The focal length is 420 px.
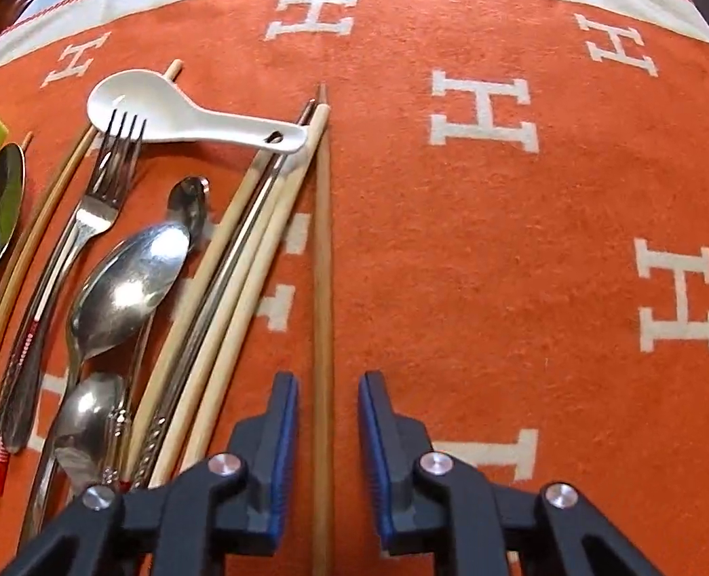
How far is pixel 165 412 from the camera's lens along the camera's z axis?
0.127 m

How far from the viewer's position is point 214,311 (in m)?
0.139

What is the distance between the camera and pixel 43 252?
0.158 m

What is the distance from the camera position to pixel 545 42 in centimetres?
17.0

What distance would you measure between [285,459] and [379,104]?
0.141 metres

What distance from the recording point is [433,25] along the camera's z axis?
0.583 ft

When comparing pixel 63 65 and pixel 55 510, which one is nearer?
pixel 55 510

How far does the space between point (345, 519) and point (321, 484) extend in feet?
0.046

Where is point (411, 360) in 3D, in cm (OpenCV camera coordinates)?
(1.8, 2.3, 13.0)

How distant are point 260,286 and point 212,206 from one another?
0.139 feet

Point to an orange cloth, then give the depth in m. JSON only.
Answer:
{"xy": [496, 229], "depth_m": 0.141}

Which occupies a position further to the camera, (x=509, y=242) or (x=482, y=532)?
(x=509, y=242)

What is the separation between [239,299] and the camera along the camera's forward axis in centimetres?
14.1

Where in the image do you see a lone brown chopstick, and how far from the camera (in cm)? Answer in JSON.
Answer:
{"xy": [321, 251], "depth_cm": 14.2}

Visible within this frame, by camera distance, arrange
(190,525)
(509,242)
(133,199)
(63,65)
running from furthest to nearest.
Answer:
(63,65)
(133,199)
(509,242)
(190,525)

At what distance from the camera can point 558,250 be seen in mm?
137

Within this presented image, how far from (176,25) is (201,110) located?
10.0 centimetres

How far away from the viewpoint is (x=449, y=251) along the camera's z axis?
0.461 ft

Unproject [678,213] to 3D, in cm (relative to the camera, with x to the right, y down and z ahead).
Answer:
(14.1, -3.1, 13.7)
